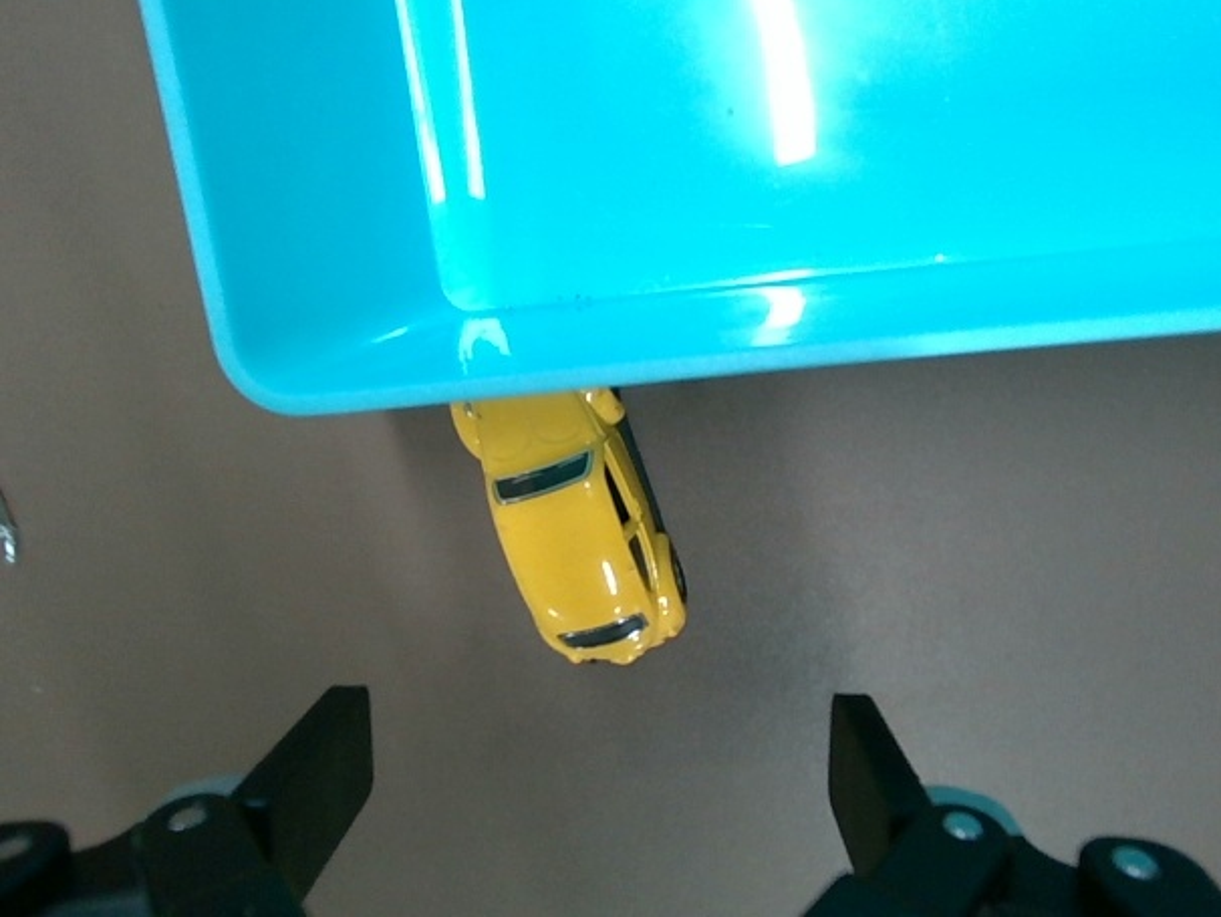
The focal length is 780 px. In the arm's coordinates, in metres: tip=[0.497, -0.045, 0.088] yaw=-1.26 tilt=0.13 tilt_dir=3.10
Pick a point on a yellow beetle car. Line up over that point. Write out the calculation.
Yellow beetle car: at (593, 559)
Where the gripper would land: (625, 609)
Error right in the picture ≈ -0.008 m
Error up in the picture ≈ 0.016 m
Picture right, in the arm's axes = (cos(yaw), sin(yaw)) = (cos(-1.26), sin(-1.26)) = (0.306, -0.952)
Picture up, in the arm's axes = (-sin(yaw), cos(yaw)) = (0.952, 0.306)
Move = error right × picture right + error up × picture up = -0.008 × (0.306, -0.952) + 0.016 × (0.952, 0.306) = (0.013, 0.013) m
Target = tip + move = (0.497, -0.045) + (0.013, 0.013) = (0.510, -0.032) m
Length of the move = √(0.013² + 0.013²) = 0.018 m
Already lined up (within 0.02 m)? 0.018 < 0.02, so yes
